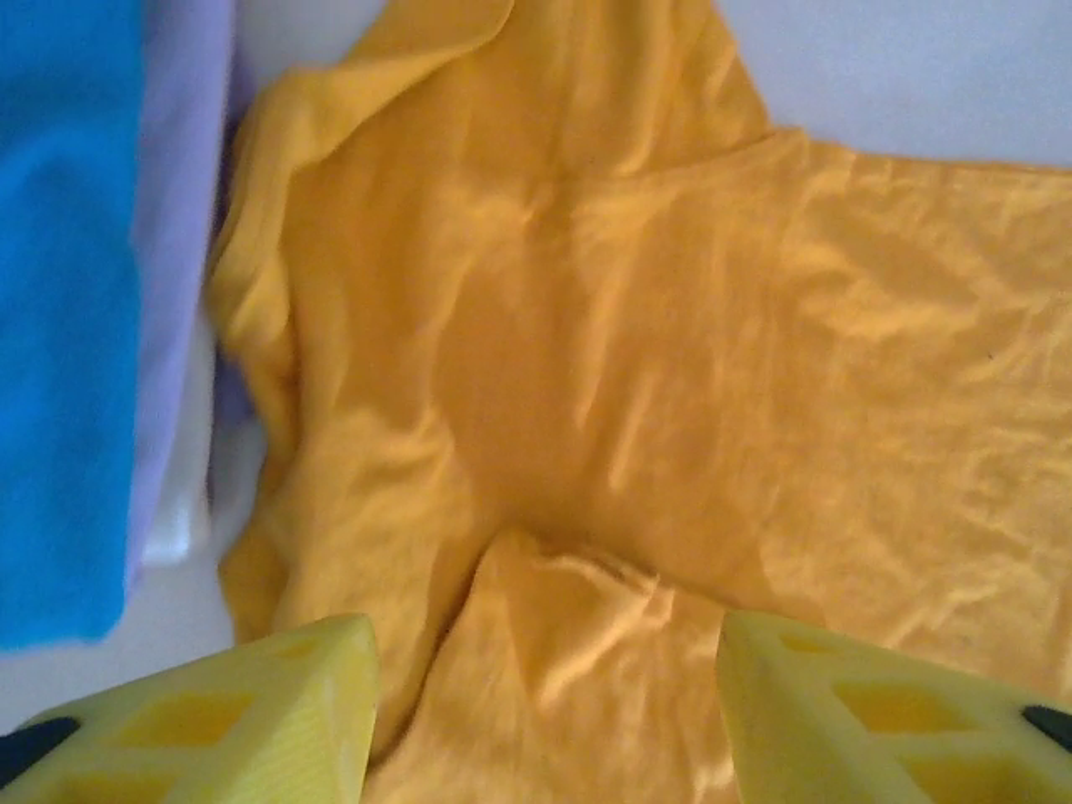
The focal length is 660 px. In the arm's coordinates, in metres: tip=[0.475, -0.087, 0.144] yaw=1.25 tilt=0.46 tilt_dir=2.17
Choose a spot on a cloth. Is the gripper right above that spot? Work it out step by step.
Cloth: at (615, 360)
Spot straight below the gripper: (438, 481)
Gap right in the image ≈ 0.059 m
Gap up in the image ≈ 0.037 m
Image right, in the arm's axes = (cos(yaw), sin(yaw)) = (cos(1.25), sin(1.25)) = (0.315, 0.949)
Image up, in the arm's axes = (-sin(yaw), cos(yaw)) = (-0.949, 0.315)
Move = gap right * image right + gap up * image up = 0.059 * (0.315, 0.949) + 0.037 * (-0.949, 0.315) = (-0.017, 0.068) m
Goal = tip + move = (0.475, -0.087) + (-0.017, 0.068) = (0.458, -0.019) m
Length of the move = sqrt((-0.017)^2 + 0.068^2) = 0.070 m
Lined up (within 0.02 m)? 0.070 >= 0.02, so no
